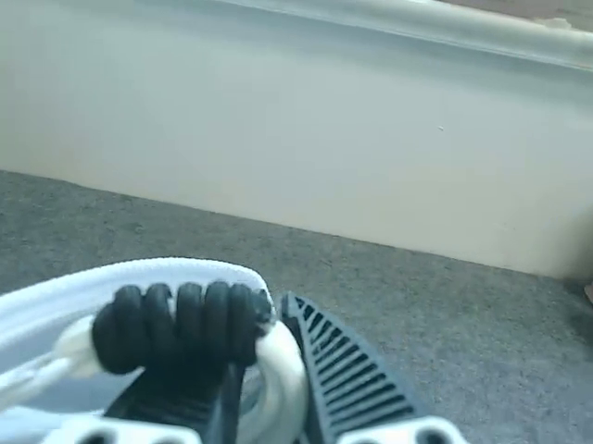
Tell me whether pixel [570, 380] is closer to the camera than pixel [243, 218]. yes
Tell me which of pixel [147, 75] and pixel [398, 234] sits nearer to the lens. pixel [147, 75]
What's the depth of pixel [56, 23] in this frame, in inches? about 15.8 inches
What is the Euclidean distance between pixel [147, 75] and pixel [243, 218], in inches? about 7.3 inches
What's the range from the camera to pixel [294, 154], in inches? about 18.1 inches
